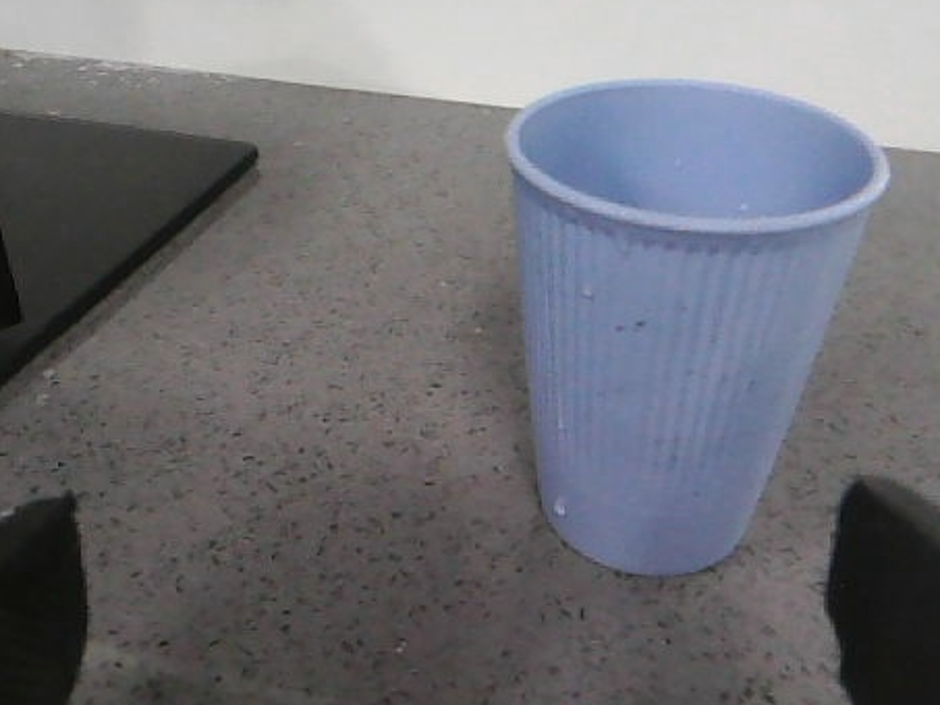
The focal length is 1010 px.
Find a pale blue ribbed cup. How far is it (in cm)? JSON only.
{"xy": [692, 318], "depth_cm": 19.7}
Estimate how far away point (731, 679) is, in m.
0.229
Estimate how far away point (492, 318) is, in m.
0.357
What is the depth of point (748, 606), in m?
0.246
